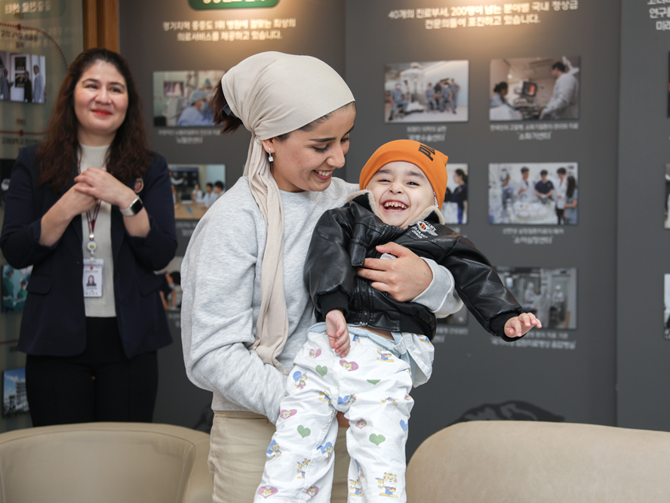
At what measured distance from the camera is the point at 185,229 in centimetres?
408

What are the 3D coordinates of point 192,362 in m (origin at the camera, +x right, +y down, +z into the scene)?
(-0.34, 0.27, 1.53)

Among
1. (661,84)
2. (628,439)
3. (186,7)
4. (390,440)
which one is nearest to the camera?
(390,440)

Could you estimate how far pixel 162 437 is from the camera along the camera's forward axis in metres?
2.28

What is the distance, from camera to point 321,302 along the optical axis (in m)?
1.55

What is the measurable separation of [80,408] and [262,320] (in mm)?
1375

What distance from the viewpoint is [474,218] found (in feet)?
11.9

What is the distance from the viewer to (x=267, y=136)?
1614mm

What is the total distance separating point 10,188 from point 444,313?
73.2 inches

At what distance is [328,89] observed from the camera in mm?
1572

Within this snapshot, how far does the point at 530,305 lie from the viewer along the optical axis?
3556mm

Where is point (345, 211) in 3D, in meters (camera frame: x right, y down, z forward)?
(0.03, -0.11, 1.72)

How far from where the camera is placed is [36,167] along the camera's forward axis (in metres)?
2.57

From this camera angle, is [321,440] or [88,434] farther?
[88,434]

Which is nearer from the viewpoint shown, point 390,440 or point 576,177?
point 390,440

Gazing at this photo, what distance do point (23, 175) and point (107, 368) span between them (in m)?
0.85

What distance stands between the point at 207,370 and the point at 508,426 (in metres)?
1.21

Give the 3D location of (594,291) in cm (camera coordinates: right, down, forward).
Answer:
(145, 22, 348)

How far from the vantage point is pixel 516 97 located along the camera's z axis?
11.5 feet

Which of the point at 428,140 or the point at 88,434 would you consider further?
the point at 428,140

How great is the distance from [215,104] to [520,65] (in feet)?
7.52

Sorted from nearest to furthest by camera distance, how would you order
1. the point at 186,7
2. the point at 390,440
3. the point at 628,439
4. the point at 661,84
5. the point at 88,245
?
the point at 390,440 → the point at 628,439 → the point at 88,245 → the point at 661,84 → the point at 186,7

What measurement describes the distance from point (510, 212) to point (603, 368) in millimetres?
1013
